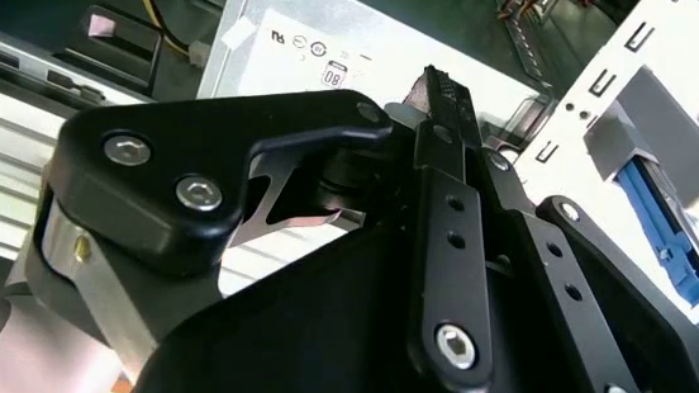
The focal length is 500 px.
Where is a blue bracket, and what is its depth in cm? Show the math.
Location: (673, 247)
Endpoints: (648, 241), (675, 227)
Apparent span = √((675 - 648)² + (241 - 227)²) = 30 px
Physical span ≈ 1.8 cm
Distance from the camera = focal length × physical span / apparent span = 500 × 1.8 / 30 = 30.0 cm
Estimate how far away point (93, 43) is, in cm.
21.3
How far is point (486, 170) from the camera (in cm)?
11.7
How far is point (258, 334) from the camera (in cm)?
6.2
